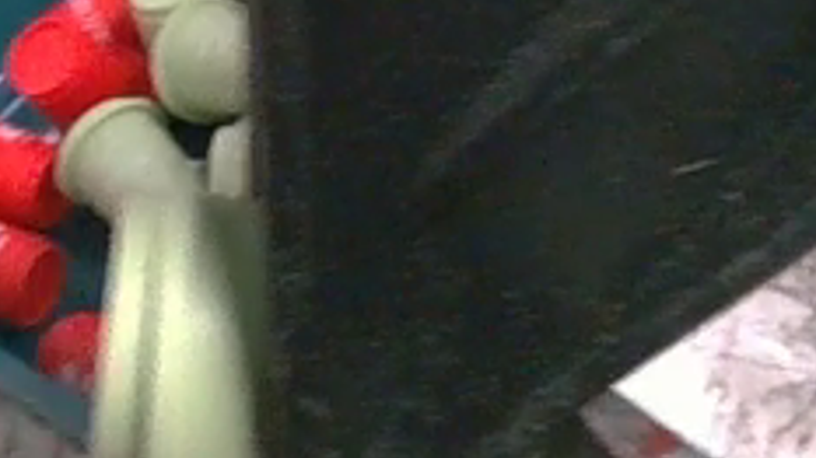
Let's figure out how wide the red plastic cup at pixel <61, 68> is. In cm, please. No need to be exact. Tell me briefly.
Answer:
Approximately 4 centimeters.
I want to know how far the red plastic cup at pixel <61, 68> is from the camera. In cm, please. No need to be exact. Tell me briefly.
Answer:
About 39 centimeters from the camera.
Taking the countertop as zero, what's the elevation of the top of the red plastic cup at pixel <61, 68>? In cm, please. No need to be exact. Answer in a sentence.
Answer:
It reaches 5 centimeters.
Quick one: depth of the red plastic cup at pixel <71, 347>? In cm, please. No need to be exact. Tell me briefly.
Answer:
Looks like 35 centimeters.
